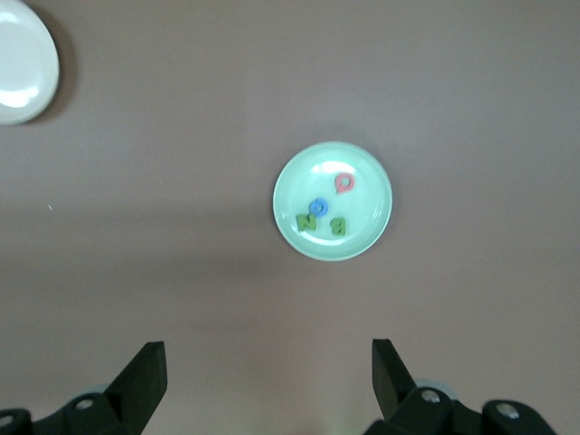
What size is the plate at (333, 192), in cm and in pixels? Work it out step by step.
Actual span: about 19.9 cm
Edge pixels: (332, 142), (332, 260)
Span in pixels = 260 - 142 = 118 px
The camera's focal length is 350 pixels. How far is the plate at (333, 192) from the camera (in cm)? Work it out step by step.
Depth = focal length * actual span / span in pixels = 350 * 19.9 / 118 = 59.0 cm
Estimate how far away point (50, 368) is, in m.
0.685
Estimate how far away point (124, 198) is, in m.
0.624
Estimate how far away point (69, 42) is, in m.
0.585
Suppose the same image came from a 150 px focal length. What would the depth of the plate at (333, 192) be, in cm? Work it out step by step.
Depth = focal length * actual span / span in pixels = 150 * 19.9 / 118 = 25.3 cm
